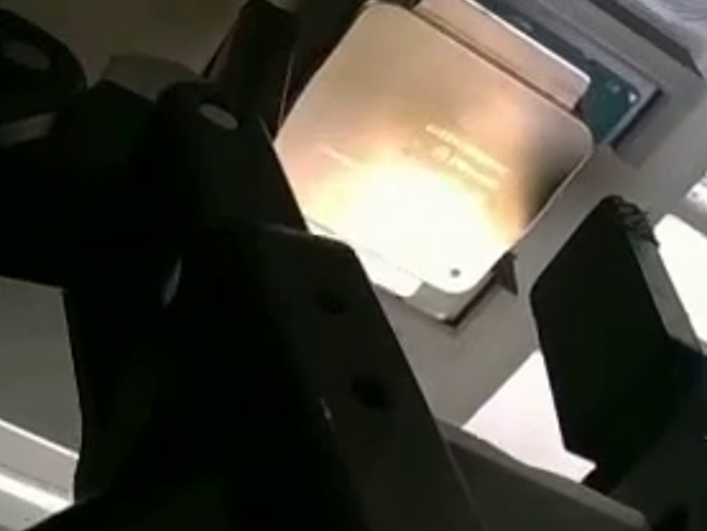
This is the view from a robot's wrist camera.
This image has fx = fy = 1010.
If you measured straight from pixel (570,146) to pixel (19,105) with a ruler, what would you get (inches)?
approx 3.3 inches
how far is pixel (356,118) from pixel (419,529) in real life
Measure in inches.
Approximately 3.4 inches.
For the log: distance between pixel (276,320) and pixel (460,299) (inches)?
Roughly 3.7 inches.
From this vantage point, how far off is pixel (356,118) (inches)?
The depth is 5.8 inches.
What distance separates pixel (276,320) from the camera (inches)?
Estimated at 3.2 inches.
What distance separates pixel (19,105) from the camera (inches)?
Close to 3.9 inches.
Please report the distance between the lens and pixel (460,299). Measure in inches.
About 6.9 inches.
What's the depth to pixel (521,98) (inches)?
I'd estimate 5.7 inches.
